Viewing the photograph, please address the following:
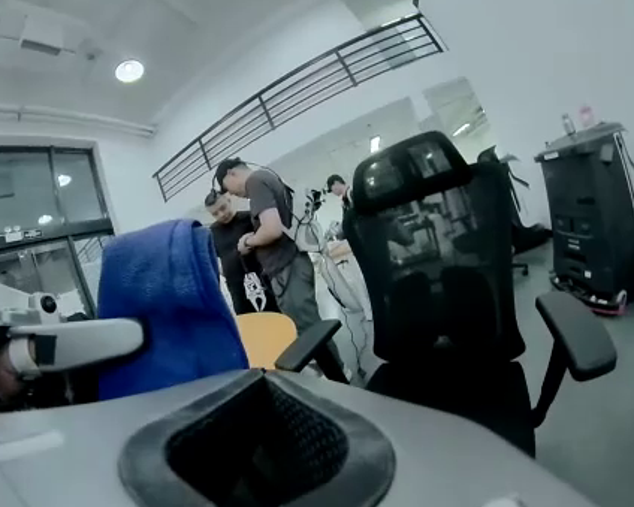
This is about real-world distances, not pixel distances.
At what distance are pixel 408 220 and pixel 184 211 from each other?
16.138 feet

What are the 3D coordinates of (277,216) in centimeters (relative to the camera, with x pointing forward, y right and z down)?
(111.2, -19.5, -18.9)

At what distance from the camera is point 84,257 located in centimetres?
286.4

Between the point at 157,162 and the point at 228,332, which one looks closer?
the point at 228,332

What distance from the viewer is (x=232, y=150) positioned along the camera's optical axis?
3.82 metres

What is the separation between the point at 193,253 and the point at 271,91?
14.460 ft

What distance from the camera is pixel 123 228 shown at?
3.54 meters

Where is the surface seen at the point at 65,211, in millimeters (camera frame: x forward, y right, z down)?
(2599, -4658, -882)

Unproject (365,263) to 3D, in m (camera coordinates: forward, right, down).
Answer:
(0.798, 0.170, 0.036)

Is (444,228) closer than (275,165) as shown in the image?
Yes

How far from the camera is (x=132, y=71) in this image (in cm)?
255.5

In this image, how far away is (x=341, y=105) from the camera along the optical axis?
318.8 centimetres

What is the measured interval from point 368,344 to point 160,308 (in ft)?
6.47

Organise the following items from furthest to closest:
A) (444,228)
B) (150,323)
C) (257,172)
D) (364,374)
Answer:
(364,374) > (257,172) > (444,228) > (150,323)

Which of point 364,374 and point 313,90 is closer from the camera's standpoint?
point 364,374

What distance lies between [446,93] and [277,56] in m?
2.84

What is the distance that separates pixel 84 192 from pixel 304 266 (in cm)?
507.1

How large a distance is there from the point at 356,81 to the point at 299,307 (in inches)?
140.67

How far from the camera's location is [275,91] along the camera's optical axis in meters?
3.42

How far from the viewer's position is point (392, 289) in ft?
2.44

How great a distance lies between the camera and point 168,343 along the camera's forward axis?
4.76 inches

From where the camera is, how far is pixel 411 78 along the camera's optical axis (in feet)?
9.24

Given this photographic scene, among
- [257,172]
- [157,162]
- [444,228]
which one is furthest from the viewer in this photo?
[157,162]
